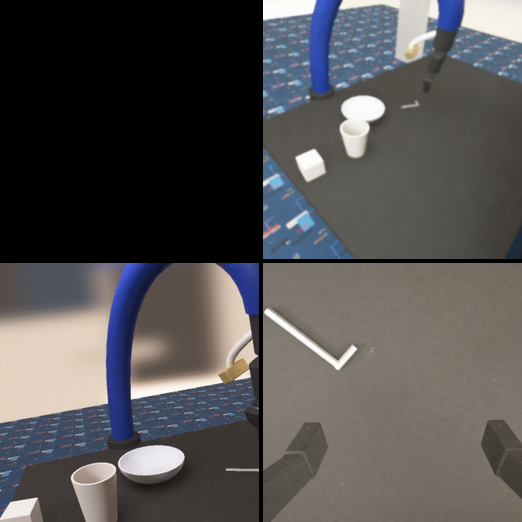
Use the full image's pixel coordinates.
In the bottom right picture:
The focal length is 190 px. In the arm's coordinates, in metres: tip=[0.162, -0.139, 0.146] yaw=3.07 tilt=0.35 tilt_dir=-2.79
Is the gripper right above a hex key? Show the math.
Hex key: pixel (309, 342)
Going straight down, the gripper lands at: (374, 384)
Error right in the image ≈ -0.049 m
Error up in the image ≈ 0.045 m
Image right, in the arm's axes = (cos(yaw), sin(yaw)) = (cos(3.07), sin(3.07)) = (-0.997, 0.072)
Image up, in the arm's axes = (-sin(yaw), cos(yaw)) = (-0.072, -0.997)
Move = error right × image right + error up × image up = -0.049 × (-0.997, 0.072) + 0.045 × (-0.072, -0.997) = (0.046, -0.048) m
New position = tip + move = (0.162, -0.139) + (0.046, -0.048) = (0.208, -0.187) m
Distance to move = √(0.046² + (-0.048)²) = 0.066 m
Lined up (within 0.02 m)? 0.066 ≥ 0.02, so no
